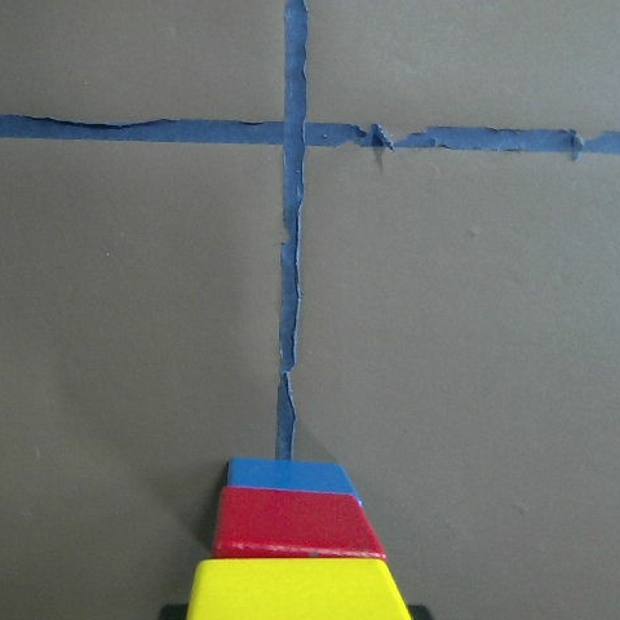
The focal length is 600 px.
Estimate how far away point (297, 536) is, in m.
0.183
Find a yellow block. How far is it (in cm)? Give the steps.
Location: (319, 588)
Opposite edges: (193, 589), (397, 589)
Span in pixels = 397 − 193 = 204 px
Physical span ≈ 5.3 cm
Depth = focal length × physical span ÷ span in pixels = 600 × 5.3 ÷ 204 = 15.6 cm
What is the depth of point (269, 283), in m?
0.266
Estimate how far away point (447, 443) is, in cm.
27.1
